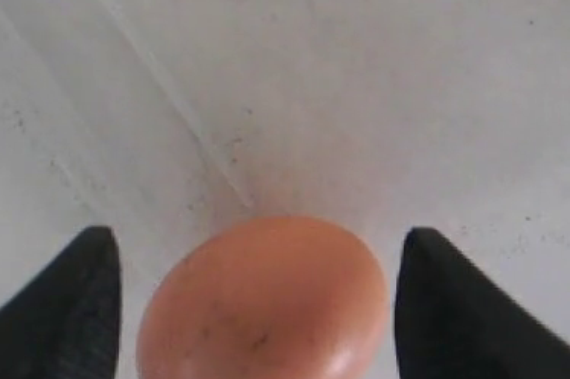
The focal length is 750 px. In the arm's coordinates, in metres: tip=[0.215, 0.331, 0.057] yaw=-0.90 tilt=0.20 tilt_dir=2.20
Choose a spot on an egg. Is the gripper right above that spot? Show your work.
Egg: at (264, 326)
Where the gripper would land: (307, 148)
Offset right in the image ~ -0.003 m
Offset up in the image ~ -0.020 m
Image right, in the arm's axes = (cos(yaw), sin(yaw)) = (cos(-0.90), sin(-0.90)) = (0.622, -0.783)
Image up, in the arm's axes = (-sin(yaw), cos(yaw)) = (0.783, 0.622)
Move = offset right * image right + offset up * image up = -0.003 * (0.622, -0.783) + (-0.020) * (0.783, 0.622) = (-0.018, -0.010) m
Goal = tip + move = (0.215, 0.331) + (-0.018, -0.010) = (0.197, 0.321) m
Distance to move = sqrt((-0.018)**2 + (-0.010)**2) = 0.021 m
Lined up (within 0.02 m)? 0.021 >= 0.02, so no
